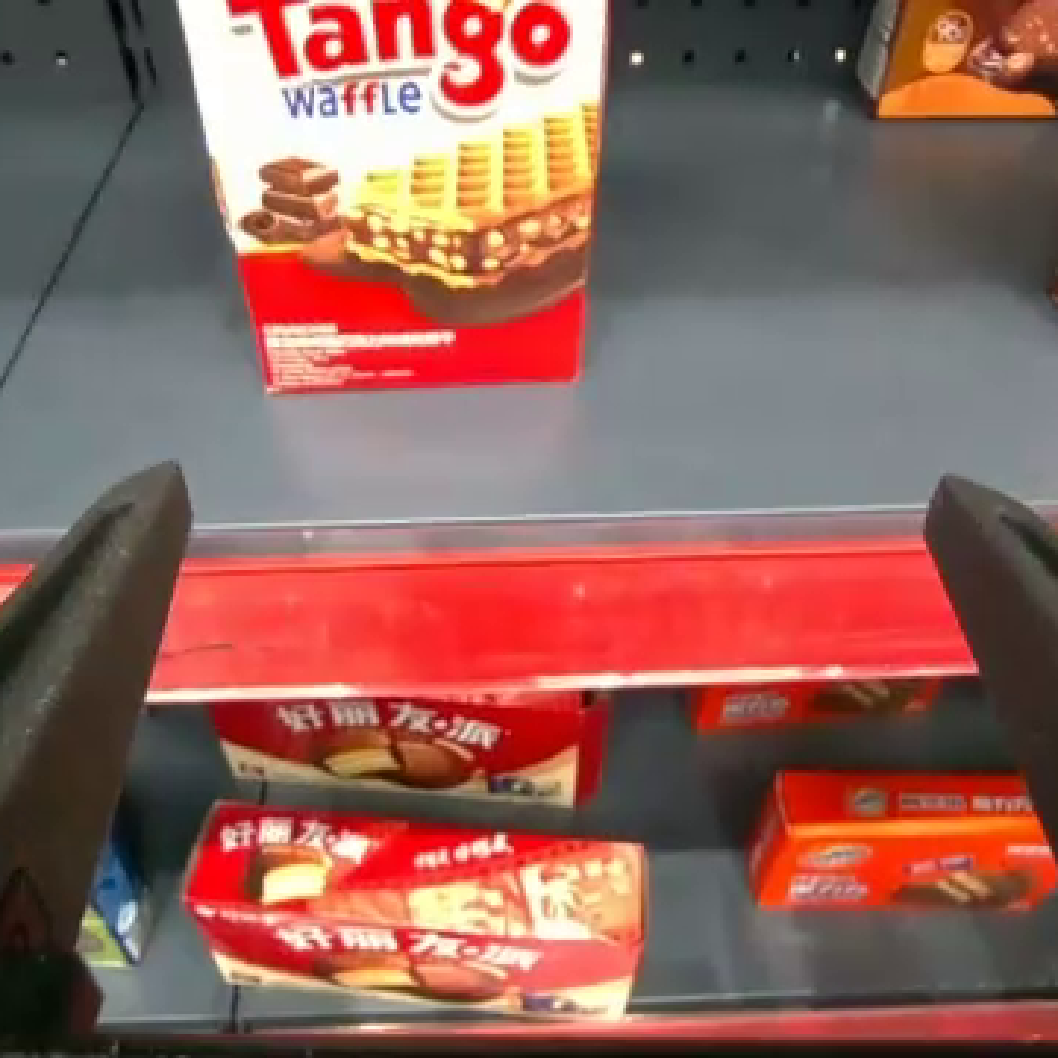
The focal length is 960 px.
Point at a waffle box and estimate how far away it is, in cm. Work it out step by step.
Position in the image: (401, 177)
Endpoints: (218, 196), (595, 196)
Size in the image = 595 - 218 = 377 px
Actual size ≈ 9.2 cm
Depth = focal length · actual size / size in the image = 960 · 9.2 / 377 = 23.4 cm
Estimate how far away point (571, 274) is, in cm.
25.5
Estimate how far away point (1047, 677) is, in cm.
9.4
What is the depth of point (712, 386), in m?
0.283
